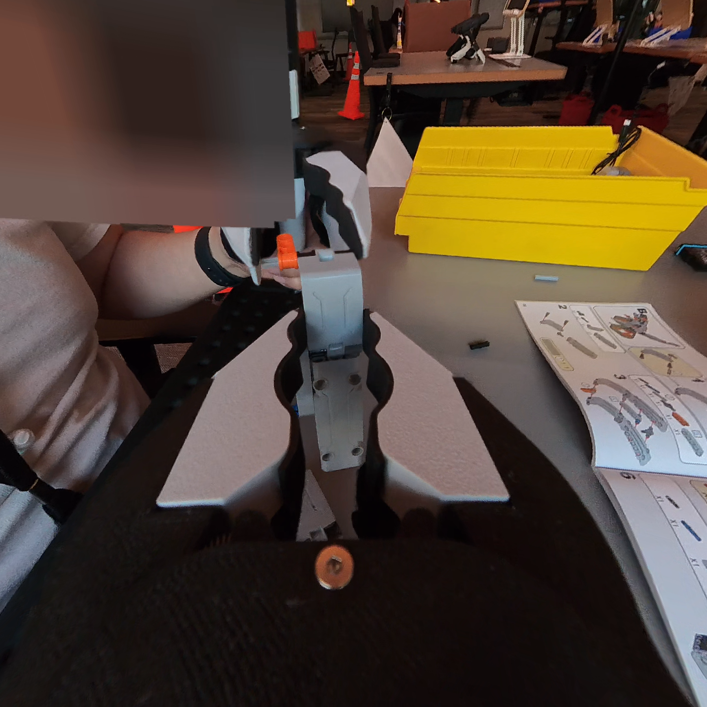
Along the viewing direction, how far away is the open instruction booklet at (647, 392)? Tell me briefly. -> The open instruction booklet at (647, 392) sits about 24.2 centimeters away.
Compute the depth of the orange connector at (286, 252) in camera coordinates. Tell me briefly. -> Somewhere near 13.2 centimeters.
How far away from the viewer does point (36, 380) sit? Tell me briefly. -> About 20.5 centimeters.
how far away is point (76, 386) from the camera in this shot
Tell me briefly. -> The depth is 23.1 centimeters.
Estimate how far point (424, 485) lies from the orange connector at (286, 252) in the physical scene. Tell me briefly. -> roughly 10.2 centimeters
Which one is more distant from the lens: point (408, 240) or point (641, 458)? Tell me briefly. -> Point (408, 240) is further away.
please estimate depth for point (424, 485)
Tell me briefly. -> 6.8 centimeters, roughly.
